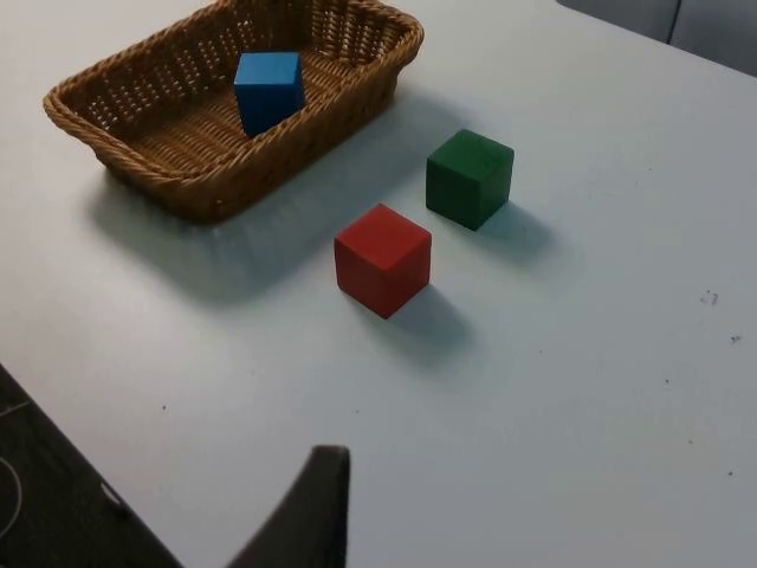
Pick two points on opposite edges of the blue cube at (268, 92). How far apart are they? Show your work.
Physical size ≈ 5.7 cm
Endpoints: (235, 96), (303, 89)
Apparent size = √((303 - 235)² + (96 - 89)²) = 68 px
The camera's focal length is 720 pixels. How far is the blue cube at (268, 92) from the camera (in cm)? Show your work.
Distance = focal length · physical size / apparent size = 720 · 5.7 / 68 = 60.4 cm
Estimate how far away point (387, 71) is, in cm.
62.1
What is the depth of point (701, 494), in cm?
42.0
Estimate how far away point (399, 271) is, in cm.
48.7
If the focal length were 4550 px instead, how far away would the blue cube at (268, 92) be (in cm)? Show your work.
Distance = focal length · physical size / apparent size = 4550 · 5.7 / 68 = 381.4 cm
